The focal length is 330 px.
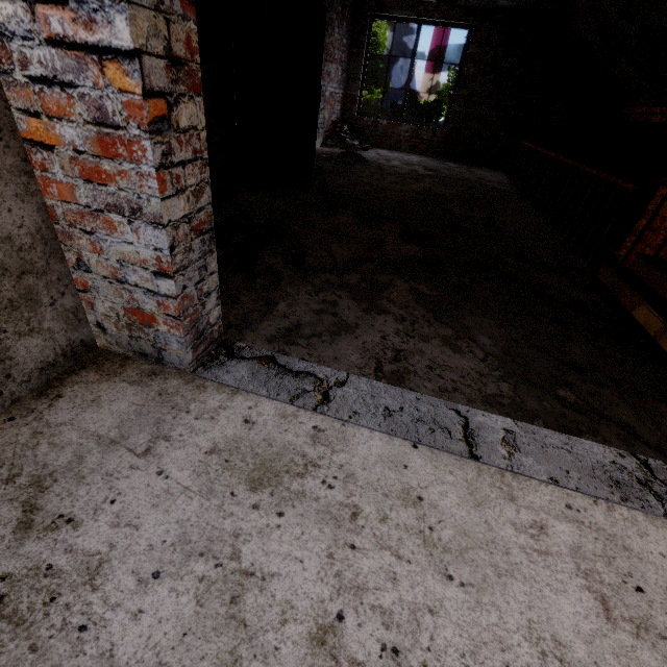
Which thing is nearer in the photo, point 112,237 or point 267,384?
point 112,237

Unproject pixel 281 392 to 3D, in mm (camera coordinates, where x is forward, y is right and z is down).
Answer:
(1547, -239, 273)

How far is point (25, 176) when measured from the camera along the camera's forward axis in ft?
3.85

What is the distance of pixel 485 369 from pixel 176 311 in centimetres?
161

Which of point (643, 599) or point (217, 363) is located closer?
point (643, 599)

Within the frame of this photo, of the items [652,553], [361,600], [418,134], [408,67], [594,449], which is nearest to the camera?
[361,600]

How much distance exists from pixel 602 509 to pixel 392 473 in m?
0.82

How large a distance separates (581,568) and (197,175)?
1920 mm

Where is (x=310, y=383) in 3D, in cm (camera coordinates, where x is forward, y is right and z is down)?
(162, -11, 24)

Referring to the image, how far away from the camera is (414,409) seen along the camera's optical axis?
1563 millimetres

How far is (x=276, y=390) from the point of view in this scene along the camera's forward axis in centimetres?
155

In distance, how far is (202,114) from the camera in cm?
121

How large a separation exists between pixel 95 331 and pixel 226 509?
1.10 m

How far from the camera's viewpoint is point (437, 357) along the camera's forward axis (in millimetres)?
1906

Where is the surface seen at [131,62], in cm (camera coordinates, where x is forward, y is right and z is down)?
(91, -55, -74)

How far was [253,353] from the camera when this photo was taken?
5.72 feet

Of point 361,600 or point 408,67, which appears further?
point 408,67

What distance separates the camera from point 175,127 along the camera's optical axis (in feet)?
3.62

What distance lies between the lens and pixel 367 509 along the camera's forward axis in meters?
1.17

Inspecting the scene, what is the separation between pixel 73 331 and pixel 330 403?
3.97ft

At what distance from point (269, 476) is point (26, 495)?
765 mm

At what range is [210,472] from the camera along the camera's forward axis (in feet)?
3.95

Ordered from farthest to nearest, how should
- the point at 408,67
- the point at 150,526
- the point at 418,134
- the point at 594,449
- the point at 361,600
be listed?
1. the point at 408,67
2. the point at 418,134
3. the point at 594,449
4. the point at 150,526
5. the point at 361,600
